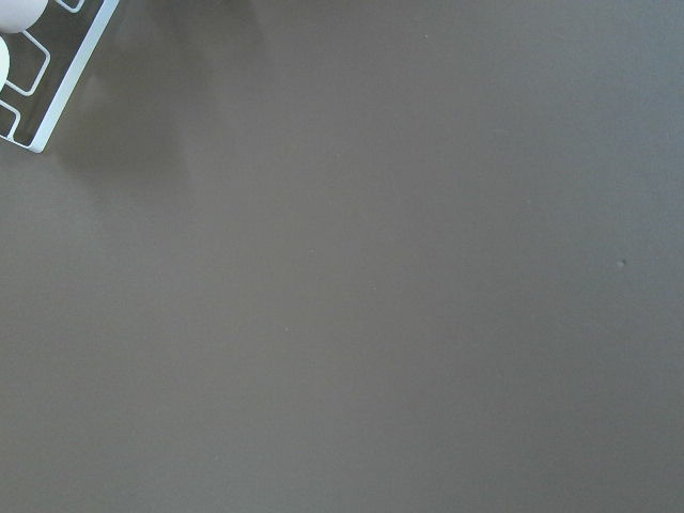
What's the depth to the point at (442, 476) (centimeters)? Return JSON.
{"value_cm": 36.6}
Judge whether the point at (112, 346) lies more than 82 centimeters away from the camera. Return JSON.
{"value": false}
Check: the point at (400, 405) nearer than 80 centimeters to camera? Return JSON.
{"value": true}
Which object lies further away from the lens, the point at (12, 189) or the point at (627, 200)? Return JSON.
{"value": "point at (12, 189)"}
